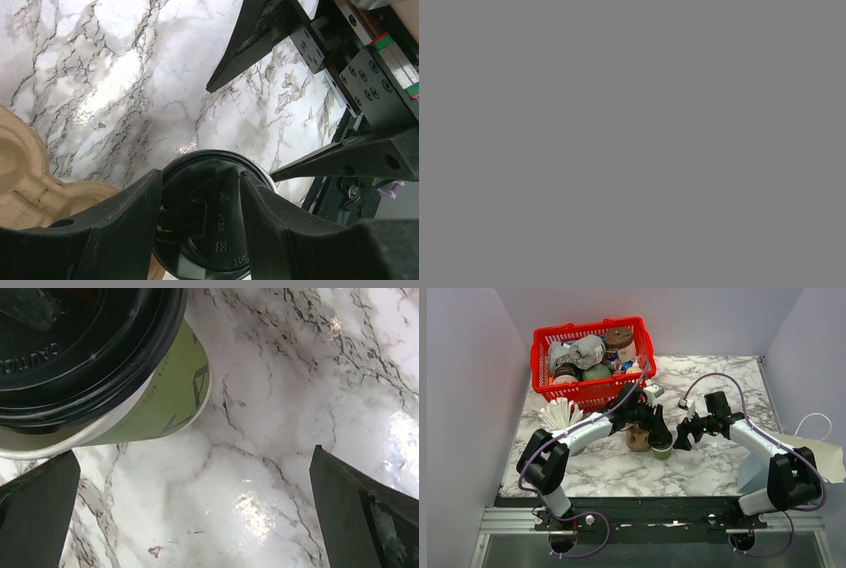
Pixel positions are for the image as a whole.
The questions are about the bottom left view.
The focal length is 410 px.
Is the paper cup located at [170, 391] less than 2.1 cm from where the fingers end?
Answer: no
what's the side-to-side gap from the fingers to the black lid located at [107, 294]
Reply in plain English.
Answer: 2.2 cm left.
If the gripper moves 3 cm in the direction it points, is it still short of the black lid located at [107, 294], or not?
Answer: no
